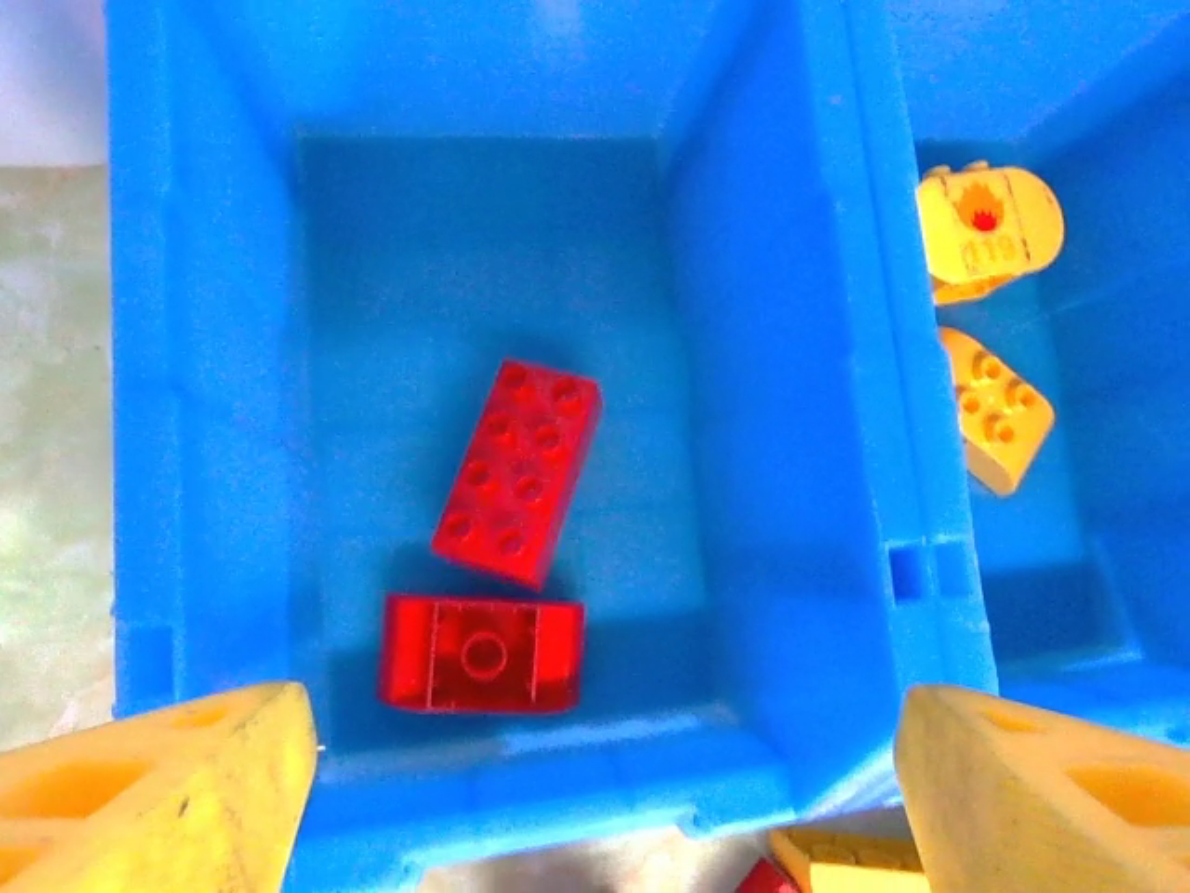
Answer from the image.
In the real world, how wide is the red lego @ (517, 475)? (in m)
About 0.034 m across.
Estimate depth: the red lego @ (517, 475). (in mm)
217 mm or so.
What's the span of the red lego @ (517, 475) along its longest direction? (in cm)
Best guess, 6.3 cm.
